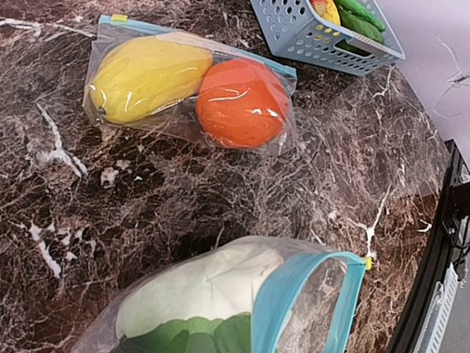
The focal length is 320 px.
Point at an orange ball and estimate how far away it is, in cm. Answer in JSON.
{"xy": [242, 101], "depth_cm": 21.4}
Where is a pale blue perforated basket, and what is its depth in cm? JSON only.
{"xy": [303, 35], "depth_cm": 30.6}
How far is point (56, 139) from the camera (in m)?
0.193
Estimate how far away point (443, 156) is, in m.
0.590
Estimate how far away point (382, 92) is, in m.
0.486
